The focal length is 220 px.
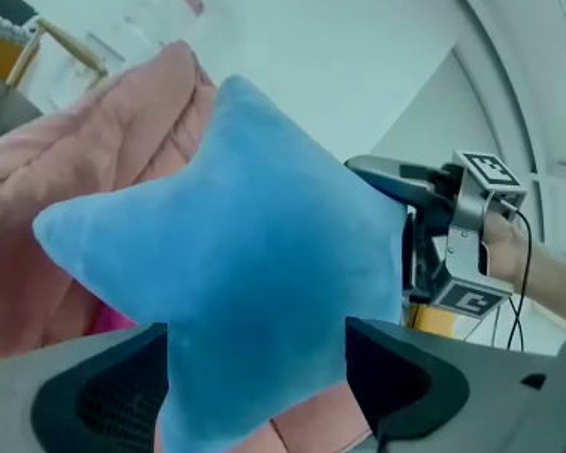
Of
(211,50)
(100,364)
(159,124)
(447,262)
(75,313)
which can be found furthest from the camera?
(211,50)

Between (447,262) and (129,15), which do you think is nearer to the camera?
(447,262)

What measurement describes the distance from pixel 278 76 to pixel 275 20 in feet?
1.010

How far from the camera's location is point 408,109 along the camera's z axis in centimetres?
126.1

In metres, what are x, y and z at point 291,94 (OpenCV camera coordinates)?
(0.057, -0.654, 1.030)

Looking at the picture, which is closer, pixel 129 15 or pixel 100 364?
pixel 100 364

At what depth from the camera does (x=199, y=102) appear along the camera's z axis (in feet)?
1.626

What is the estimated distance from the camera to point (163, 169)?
45.7cm

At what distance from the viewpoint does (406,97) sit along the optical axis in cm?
118.3

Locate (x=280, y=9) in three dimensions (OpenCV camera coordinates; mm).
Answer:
(18, -1085, 861)

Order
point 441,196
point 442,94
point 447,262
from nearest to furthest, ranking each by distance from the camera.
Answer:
point 447,262 < point 441,196 < point 442,94

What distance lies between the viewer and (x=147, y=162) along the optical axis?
1.378ft

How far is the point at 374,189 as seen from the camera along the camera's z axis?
0.195 m

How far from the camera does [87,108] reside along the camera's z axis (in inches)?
9.07

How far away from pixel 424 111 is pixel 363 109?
1.821ft

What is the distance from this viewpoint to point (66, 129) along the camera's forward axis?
0.644ft

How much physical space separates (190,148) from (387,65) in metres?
1.263

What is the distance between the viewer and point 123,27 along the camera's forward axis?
0.537 m

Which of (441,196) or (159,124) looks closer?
(441,196)

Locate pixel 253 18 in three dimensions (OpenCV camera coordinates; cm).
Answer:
(-11.8, -101.5, 85.0)

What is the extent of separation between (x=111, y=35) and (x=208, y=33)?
1.514 feet

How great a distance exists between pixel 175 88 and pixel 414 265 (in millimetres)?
550

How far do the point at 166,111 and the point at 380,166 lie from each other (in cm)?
44.9
